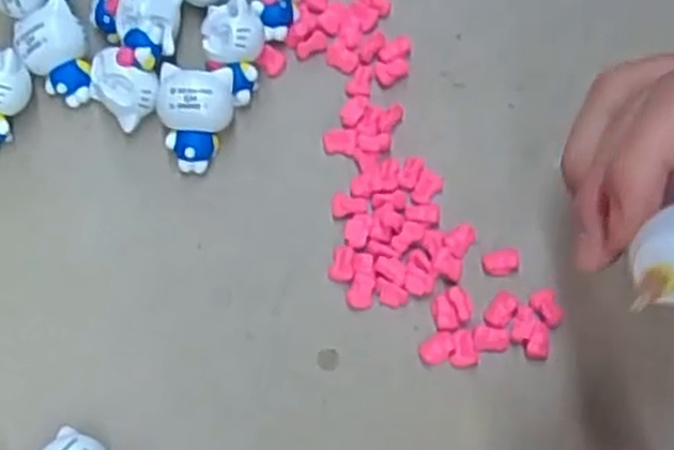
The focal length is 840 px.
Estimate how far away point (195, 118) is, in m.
0.278
